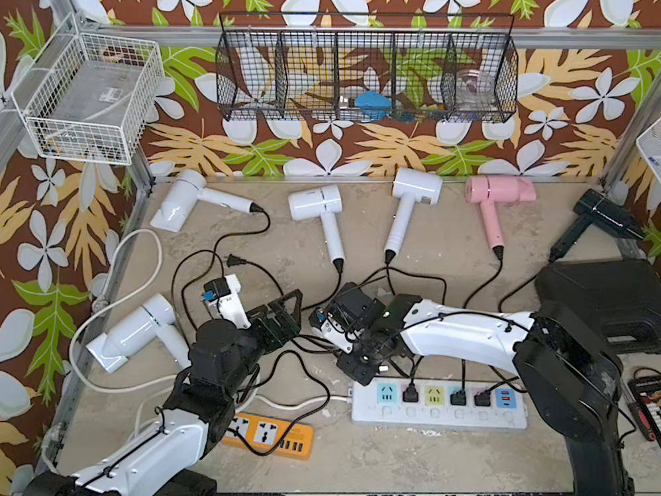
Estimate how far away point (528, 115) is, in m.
1.128
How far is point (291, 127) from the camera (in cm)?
115.5
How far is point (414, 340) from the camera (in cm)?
63.5
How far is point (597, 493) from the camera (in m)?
0.611
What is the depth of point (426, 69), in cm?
98.8
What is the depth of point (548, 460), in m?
0.823
